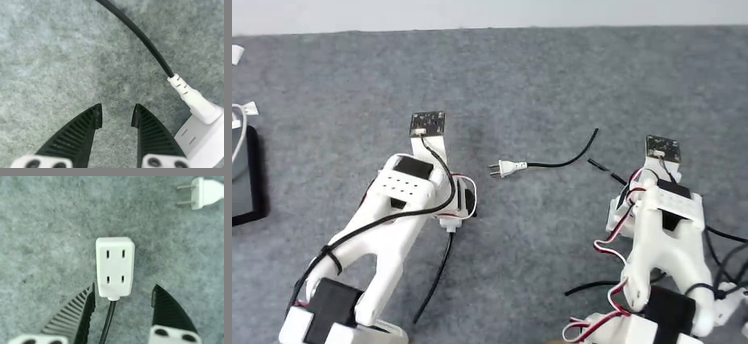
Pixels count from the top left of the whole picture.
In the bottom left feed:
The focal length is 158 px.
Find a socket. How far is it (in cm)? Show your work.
Pixel: (115, 267)
Opposite edges: (115, 237), (116, 300)
Size in pixels = √((116 - 115)² + (300 - 237)²) = 63 px
Real size ≈ 5.4 cm
Distance = focal length × real size / size in pixels = 158 × 5.4 / 63 = 13.5 cm
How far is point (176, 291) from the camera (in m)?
0.161
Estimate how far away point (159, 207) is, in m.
0.138
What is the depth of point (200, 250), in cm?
15.2
